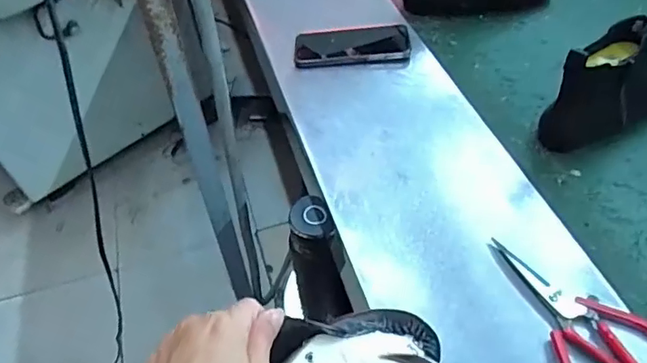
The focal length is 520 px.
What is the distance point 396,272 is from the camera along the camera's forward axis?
53.6 cm

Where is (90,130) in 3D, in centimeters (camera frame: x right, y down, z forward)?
(-68.2, -15.1, 153.3)

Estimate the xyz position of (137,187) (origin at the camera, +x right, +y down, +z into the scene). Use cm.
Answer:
(-58.6, 2.0, 165.2)

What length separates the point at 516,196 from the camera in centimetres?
59.6

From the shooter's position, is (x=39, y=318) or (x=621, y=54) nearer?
(x=621, y=54)

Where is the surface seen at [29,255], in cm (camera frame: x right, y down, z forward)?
(-86.2, 21.6, 153.4)

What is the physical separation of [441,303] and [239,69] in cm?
142.4

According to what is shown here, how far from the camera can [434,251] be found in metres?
0.553

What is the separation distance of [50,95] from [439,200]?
1.237 m

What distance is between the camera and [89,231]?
1.544 m

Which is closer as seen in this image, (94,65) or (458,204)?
(458,204)

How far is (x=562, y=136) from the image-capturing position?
64.7 cm

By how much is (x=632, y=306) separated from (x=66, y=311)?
4.681 feet

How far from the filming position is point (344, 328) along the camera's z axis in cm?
37.2

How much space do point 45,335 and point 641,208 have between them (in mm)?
1473

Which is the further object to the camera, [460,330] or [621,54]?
[621,54]

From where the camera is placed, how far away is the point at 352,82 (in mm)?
752

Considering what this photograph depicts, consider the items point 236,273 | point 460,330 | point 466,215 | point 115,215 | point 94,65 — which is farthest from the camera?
point 115,215

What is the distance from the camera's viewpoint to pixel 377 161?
0.641 meters

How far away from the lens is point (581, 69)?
58.0 cm

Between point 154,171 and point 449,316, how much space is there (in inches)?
53.46

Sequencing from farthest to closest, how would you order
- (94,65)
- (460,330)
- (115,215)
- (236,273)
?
(115,215), (94,65), (236,273), (460,330)

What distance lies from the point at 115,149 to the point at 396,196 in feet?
4.217
